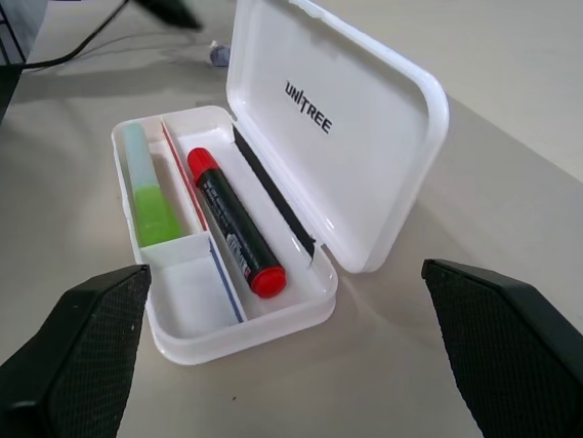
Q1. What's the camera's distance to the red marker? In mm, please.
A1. 191 mm

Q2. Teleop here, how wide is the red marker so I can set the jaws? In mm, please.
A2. 15 mm

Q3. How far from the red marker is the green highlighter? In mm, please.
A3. 53 mm

